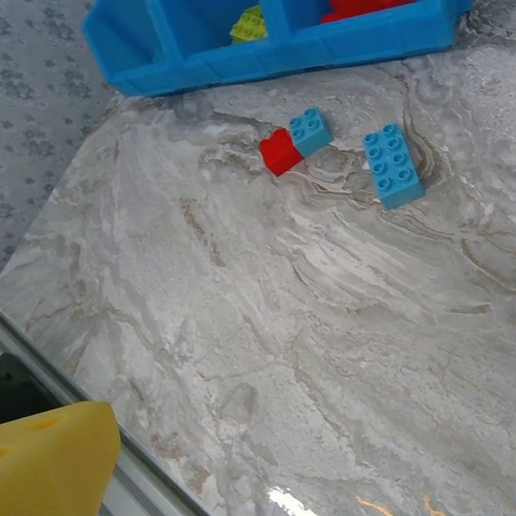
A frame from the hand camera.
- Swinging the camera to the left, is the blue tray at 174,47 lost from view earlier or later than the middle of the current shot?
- Later.
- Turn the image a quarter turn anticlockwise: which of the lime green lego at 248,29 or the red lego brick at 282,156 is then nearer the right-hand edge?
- The red lego brick.
